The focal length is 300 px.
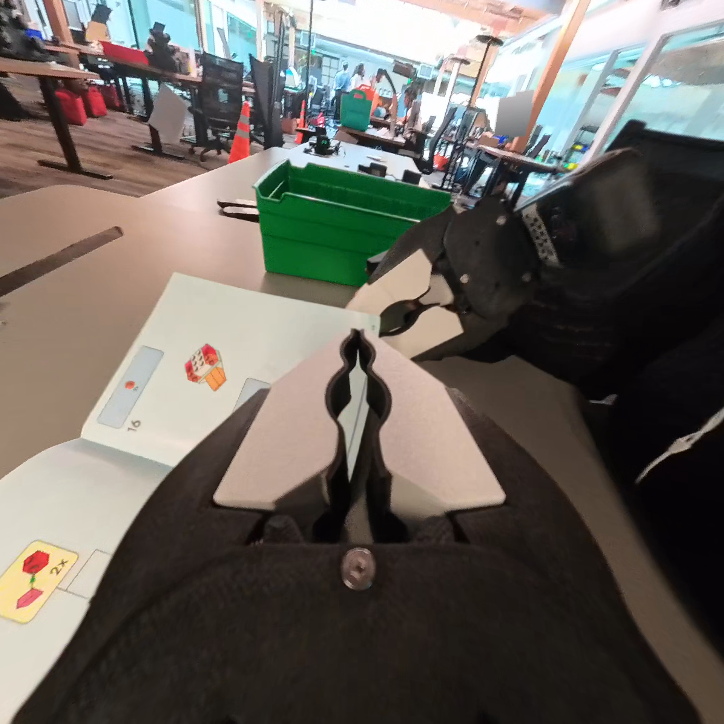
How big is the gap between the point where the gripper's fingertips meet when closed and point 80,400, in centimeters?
21.0

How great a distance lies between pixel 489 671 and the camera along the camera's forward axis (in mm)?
40

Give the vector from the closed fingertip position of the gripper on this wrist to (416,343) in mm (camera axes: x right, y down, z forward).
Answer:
(36, 3, 50)

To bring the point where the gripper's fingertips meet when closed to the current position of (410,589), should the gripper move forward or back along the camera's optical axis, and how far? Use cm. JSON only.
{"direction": "back", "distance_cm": 10.4}

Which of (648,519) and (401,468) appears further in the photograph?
(648,519)

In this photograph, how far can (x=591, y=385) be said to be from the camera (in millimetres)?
355

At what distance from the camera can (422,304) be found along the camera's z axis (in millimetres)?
233

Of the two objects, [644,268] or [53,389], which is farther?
[644,268]

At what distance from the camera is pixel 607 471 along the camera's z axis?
25.8cm

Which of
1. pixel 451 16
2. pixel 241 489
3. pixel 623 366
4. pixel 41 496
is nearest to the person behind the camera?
pixel 241 489

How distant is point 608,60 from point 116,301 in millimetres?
7531

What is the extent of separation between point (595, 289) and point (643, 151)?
705mm

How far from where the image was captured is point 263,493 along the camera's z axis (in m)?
0.07

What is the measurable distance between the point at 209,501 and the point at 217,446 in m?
0.01

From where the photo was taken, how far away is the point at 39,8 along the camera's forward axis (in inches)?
169.39

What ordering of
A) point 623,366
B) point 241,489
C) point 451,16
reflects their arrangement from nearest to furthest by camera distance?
1. point 241,489
2. point 623,366
3. point 451,16

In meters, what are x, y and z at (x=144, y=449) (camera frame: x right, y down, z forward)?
(-0.136, 0.055, 0.190)

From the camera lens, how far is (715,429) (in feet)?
0.70

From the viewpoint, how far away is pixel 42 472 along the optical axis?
0.16 m

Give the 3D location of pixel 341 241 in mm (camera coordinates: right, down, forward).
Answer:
(-25, -146, 370)

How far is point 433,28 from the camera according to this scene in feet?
16.30

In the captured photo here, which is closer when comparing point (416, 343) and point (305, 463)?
point (305, 463)

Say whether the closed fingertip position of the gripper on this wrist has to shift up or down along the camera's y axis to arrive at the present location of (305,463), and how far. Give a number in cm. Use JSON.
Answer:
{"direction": "down", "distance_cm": 3.9}

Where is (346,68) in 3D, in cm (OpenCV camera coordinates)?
(-24.8, -476.3, 492.8)

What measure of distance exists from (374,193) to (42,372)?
0.49 meters

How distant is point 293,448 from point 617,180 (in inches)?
5.79

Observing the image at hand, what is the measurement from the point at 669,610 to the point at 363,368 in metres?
0.24
